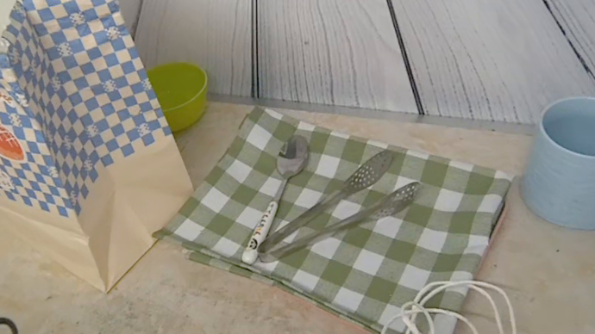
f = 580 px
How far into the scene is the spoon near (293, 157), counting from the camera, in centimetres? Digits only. 64.5
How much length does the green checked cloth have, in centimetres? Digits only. 29.8
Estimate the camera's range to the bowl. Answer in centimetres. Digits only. 76.7
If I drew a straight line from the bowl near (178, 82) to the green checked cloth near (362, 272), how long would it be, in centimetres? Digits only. 37.2
